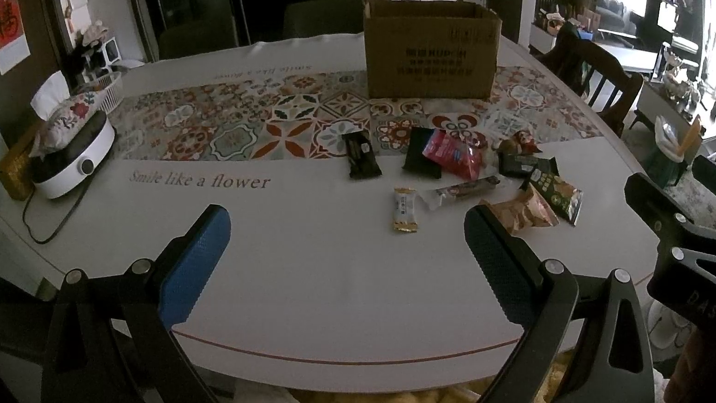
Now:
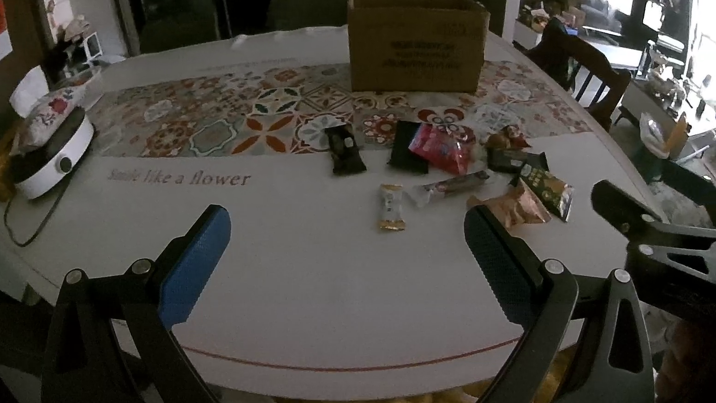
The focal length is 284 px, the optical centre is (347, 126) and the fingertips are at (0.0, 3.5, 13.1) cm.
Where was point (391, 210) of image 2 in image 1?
[404, 212]
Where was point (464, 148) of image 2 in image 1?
[476, 154]
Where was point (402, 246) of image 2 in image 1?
[413, 247]
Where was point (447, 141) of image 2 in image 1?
[459, 147]
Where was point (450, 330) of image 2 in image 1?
[456, 328]
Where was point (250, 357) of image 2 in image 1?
[261, 350]
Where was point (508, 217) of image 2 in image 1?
[516, 220]
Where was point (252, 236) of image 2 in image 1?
[266, 236]
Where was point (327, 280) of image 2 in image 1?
[340, 279]
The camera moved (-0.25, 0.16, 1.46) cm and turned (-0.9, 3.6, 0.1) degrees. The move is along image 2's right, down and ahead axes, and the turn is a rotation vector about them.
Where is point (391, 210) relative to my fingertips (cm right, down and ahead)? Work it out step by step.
Same point in image 1: (404, 212)
Lens distortion: small
With the camera's turn undone = (404, 212) rotated by (0.9, -3.6, -0.1) degrees = (386, 206)
Shift in x = 386 - 391 = -5 px, too small to triangulate
Estimated depth: about 28.3 cm
Right of the camera: about 4.6 cm
Down from the camera: about 8.7 cm
From the fingertips = (right, down, depth) - fingertips = (4.6, 8.7, 28.3) - (0.0, 3.5, 13.1) = (4.6, 5.2, 15.2) cm
Would the fingertips close on that exact spot? no
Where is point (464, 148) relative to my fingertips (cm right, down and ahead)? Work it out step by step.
Same point in image 1: (476, 154)
Lens distortion: small
With the camera's turn undone = (476, 154) rotated by (0.9, -3.6, -0.1) degrees = (455, 149)
Shift in x = 455 - 464 = -9 px, too small to triangulate
Estimated depth: about 34.6 cm
Right of the camera: about 15.3 cm
Down from the camera: about 2.9 cm
From the fingertips = (right, down, depth) - fingertips = (15.3, 2.9, 34.6) - (0.0, 3.5, 13.1) = (15.3, -0.6, 21.5) cm
Would the fingertips close on that exact spot? no
